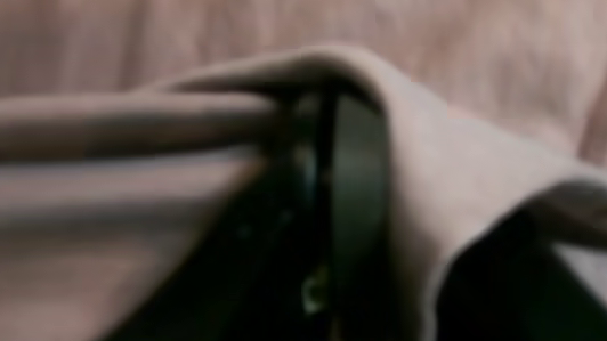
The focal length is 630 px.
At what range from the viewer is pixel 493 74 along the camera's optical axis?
0.500 ft

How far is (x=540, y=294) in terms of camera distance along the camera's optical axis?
0.071 m

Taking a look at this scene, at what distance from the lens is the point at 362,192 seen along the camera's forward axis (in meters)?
0.094

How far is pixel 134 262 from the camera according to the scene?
0.494ft

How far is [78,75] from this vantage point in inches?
7.18

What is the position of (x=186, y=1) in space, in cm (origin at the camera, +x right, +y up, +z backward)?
(-3.2, 4.7, -17.9)

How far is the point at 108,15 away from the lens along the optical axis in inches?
7.23

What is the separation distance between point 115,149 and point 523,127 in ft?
0.321

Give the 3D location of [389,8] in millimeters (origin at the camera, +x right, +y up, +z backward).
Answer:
(23, 43, -163)

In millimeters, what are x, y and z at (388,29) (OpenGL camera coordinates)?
(23, 37, -163)

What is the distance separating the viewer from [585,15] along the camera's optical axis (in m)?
0.151

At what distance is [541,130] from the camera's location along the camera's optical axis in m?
0.148

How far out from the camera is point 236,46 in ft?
0.565
